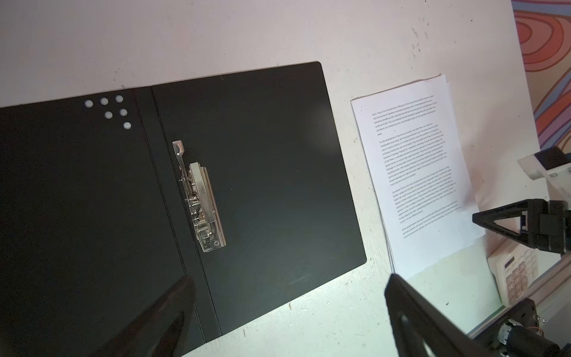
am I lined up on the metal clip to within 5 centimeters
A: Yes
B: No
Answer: B
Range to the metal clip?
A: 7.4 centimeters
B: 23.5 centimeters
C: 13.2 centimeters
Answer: B
